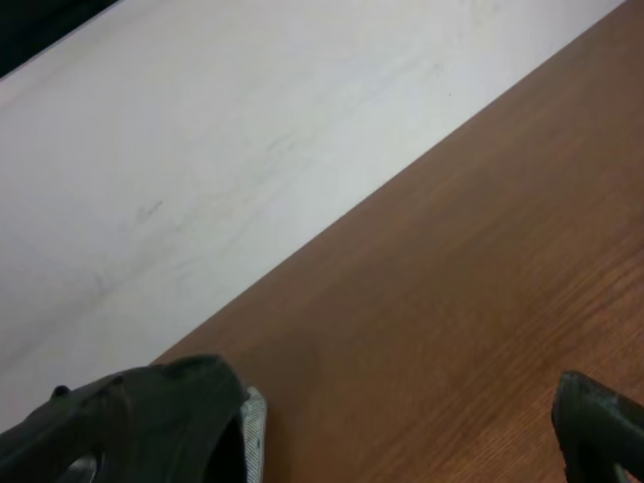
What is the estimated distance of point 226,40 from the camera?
548 millimetres

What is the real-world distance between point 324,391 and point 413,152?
412mm

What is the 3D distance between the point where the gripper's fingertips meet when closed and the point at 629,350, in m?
0.235

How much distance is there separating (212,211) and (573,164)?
1.442ft

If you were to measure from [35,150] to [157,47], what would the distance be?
188mm

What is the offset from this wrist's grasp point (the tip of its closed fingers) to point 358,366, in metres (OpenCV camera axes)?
(0.027, 0.074, 0.278)

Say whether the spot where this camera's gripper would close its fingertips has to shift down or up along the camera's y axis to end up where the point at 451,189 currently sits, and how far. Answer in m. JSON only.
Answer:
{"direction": "up", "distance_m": 0.097}

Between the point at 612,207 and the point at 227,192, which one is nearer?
the point at 612,207

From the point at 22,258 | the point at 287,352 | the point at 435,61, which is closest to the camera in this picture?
the point at 287,352

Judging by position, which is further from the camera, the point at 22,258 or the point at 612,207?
the point at 22,258

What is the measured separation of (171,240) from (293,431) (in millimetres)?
335

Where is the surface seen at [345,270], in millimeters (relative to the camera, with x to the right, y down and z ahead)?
(29, 34, 518)

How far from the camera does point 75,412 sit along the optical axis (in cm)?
7.9

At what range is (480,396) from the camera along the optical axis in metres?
0.281

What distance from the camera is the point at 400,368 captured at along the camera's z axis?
1.126 feet

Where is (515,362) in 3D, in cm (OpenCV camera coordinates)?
(13.1, 8.2, 28.6)

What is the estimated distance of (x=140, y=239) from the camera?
0.584 m

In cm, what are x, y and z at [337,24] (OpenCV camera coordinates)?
(2.1, -28.9, 57.9)

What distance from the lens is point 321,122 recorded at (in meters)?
0.609

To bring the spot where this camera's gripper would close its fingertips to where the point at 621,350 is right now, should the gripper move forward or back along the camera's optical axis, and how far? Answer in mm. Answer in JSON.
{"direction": "forward", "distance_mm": 153}

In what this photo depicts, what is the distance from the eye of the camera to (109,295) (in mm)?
592

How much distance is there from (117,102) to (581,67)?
0.614 m

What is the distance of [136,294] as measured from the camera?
1.972 feet

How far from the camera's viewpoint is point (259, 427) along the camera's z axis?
37.7cm

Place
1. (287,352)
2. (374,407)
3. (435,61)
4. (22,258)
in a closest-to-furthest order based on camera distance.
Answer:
(374,407) → (287,352) → (22,258) → (435,61)

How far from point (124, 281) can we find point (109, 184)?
129mm

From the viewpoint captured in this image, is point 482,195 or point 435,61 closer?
point 482,195
